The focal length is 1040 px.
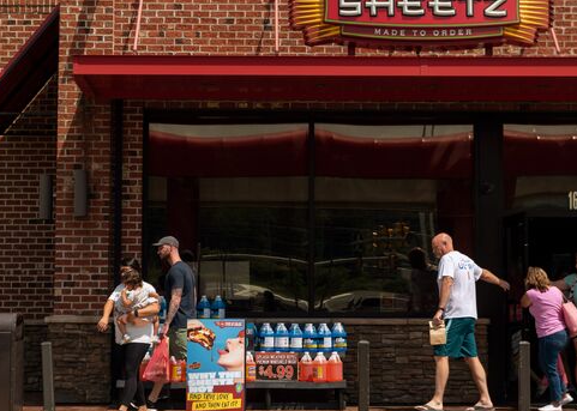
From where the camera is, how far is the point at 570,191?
491 inches

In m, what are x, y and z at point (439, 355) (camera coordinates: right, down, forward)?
(1.63, 1.62, 11.14)

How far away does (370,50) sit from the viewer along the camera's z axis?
12584 mm

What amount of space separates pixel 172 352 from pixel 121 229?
1.86 m

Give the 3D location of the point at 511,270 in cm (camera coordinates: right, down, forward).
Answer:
(269, 78, 1241)

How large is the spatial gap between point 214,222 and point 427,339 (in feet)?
9.55

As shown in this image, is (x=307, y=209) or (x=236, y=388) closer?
(x=236, y=388)

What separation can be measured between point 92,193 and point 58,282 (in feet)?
3.62

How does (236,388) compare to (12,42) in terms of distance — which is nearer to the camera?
(236,388)

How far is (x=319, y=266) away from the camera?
40.8ft

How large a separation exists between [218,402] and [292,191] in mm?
3081

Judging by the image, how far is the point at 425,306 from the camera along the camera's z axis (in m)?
12.4

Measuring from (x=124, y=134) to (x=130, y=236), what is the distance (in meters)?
1.23

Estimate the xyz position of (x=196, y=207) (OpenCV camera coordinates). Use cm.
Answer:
(-112, 3, 1259)

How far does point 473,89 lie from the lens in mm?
11826

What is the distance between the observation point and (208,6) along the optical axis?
41.3 ft

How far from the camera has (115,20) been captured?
12497mm

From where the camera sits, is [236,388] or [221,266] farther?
[221,266]

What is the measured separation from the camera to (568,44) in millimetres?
12513

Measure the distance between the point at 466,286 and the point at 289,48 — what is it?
3606 mm

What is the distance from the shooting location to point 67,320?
11944 mm
